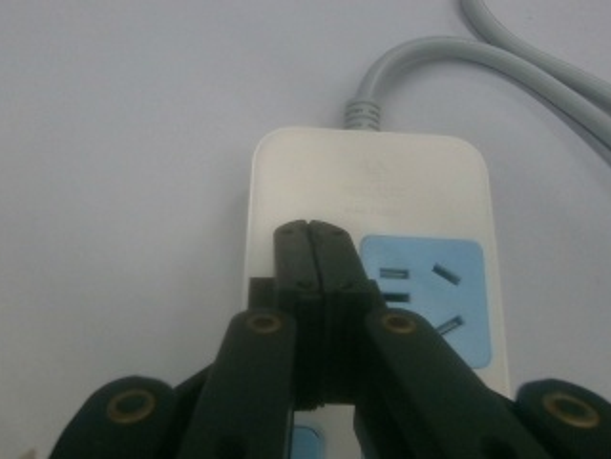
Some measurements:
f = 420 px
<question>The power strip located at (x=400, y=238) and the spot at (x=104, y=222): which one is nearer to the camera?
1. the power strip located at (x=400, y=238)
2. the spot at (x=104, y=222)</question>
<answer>1. the power strip located at (x=400, y=238)</answer>
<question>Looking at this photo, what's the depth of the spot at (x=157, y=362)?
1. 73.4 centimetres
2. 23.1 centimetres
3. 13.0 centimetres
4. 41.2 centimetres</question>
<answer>3. 13.0 centimetres</answer>
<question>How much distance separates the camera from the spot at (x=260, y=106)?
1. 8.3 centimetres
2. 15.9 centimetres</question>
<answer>2. 15.9 centimetres</answer>
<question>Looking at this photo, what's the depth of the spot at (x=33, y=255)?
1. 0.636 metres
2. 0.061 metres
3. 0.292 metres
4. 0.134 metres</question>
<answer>4. 0.134 metres</answer>
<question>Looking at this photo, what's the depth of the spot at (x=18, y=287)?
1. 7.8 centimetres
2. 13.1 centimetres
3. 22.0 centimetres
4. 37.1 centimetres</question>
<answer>2. 13.1 centimetres</answer>
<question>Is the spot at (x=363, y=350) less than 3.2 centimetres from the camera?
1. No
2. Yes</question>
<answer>1. No</answer>
